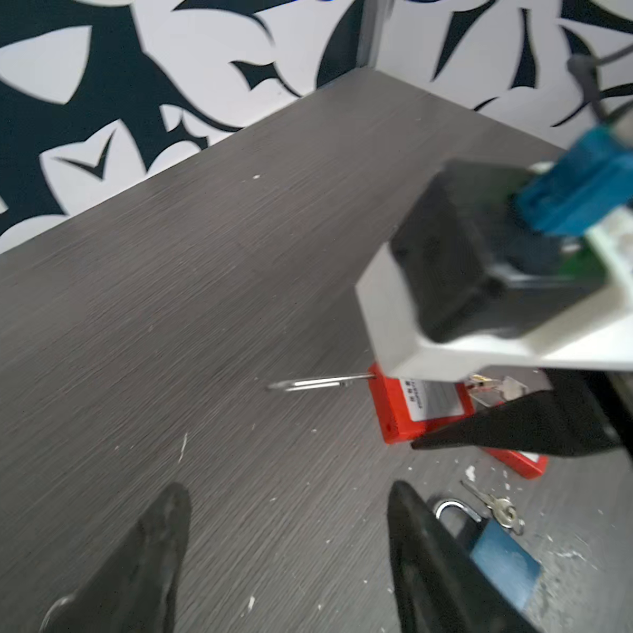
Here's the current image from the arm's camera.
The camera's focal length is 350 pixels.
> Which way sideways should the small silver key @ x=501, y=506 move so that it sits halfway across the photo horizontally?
left
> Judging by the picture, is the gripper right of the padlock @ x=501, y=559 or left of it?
left
